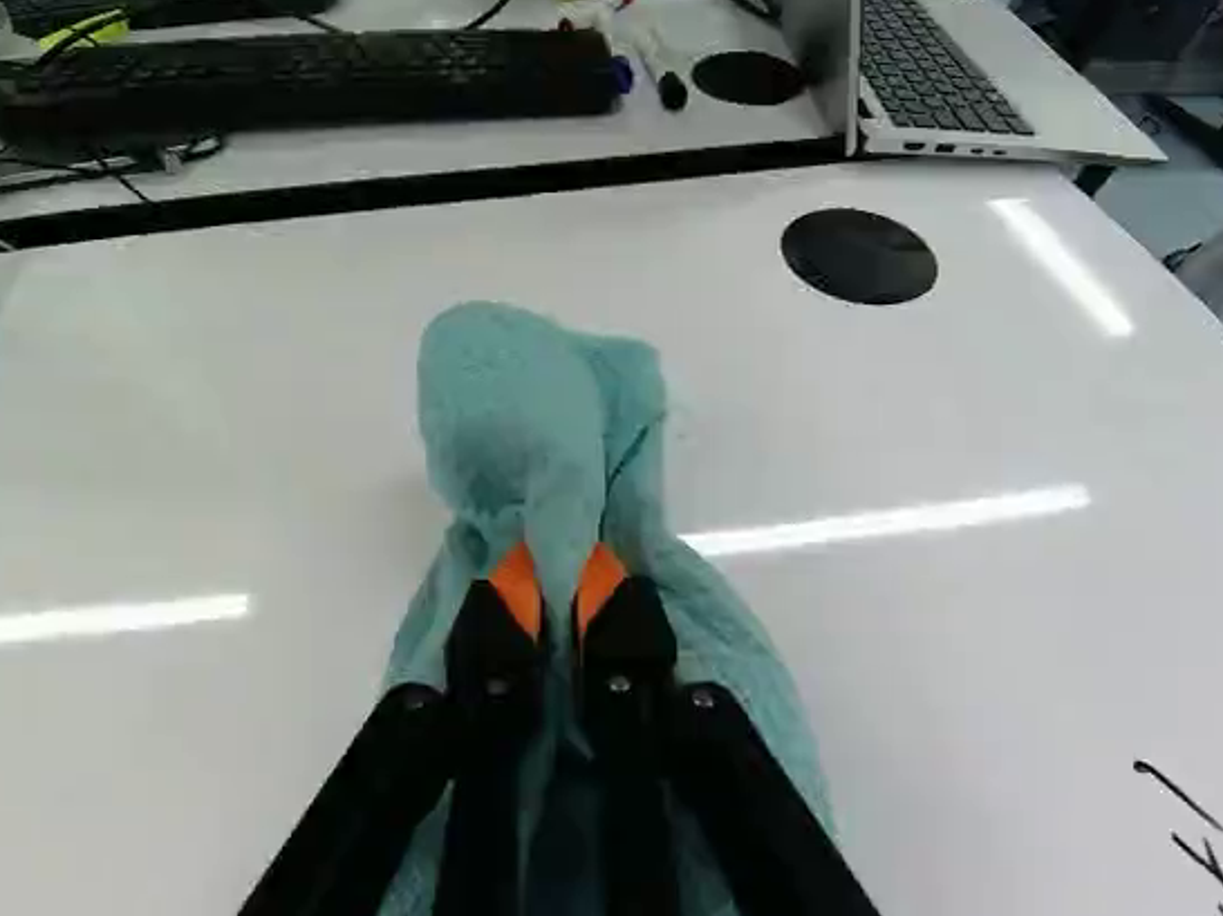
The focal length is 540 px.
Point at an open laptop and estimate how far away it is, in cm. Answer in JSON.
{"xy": [937, 61], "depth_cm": 41.9}
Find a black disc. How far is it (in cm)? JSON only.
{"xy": [859, 256], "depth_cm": 31.9}
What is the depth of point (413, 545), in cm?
22.2
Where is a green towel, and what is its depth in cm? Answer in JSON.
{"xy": [545, 397], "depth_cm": 15.8}
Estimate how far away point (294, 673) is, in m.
0.195
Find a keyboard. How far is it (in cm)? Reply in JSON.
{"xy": [310, 95], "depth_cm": 37.4}
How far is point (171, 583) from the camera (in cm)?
21.4
